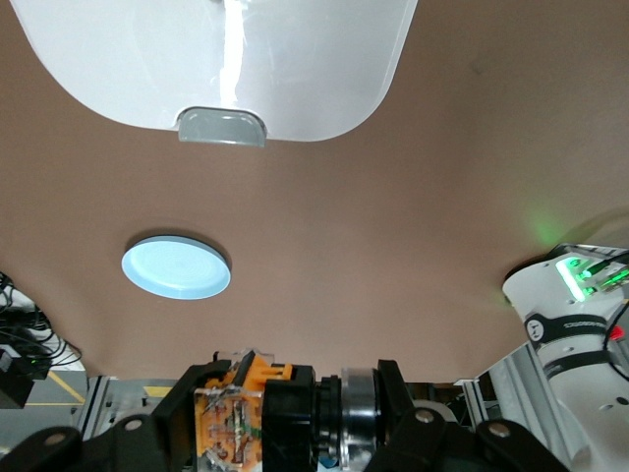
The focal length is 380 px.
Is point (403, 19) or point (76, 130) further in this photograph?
point (76, 130)

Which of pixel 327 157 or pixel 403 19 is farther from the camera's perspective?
pixel 327 157

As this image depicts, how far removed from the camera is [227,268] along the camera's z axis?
68.3 centimetres

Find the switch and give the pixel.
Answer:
(246, 408)

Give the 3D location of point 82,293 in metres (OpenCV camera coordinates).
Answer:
(-0.471, 0.112, 0.757)

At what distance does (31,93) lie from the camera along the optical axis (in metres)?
0.424

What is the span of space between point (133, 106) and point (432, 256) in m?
0.559

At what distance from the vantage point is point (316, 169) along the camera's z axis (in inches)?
20.62

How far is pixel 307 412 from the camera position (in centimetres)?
12.6

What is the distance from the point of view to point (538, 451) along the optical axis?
9.3 centimetres

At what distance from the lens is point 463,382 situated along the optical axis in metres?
1.268

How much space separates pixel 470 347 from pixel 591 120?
718 millimetres

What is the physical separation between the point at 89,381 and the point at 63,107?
97.9cm

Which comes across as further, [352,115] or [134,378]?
[134,378]

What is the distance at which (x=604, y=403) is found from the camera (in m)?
0.542

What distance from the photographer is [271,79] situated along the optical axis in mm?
257

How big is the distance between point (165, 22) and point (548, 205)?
59.2cm

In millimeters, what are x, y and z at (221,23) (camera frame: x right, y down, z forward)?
(-58, -130, 229)
